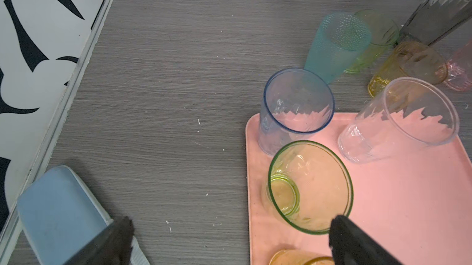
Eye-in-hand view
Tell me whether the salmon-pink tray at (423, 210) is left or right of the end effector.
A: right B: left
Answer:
A
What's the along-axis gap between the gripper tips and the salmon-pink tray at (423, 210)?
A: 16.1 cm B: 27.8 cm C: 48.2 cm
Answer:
A
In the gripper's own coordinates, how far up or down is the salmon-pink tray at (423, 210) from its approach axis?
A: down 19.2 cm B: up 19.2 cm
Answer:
A
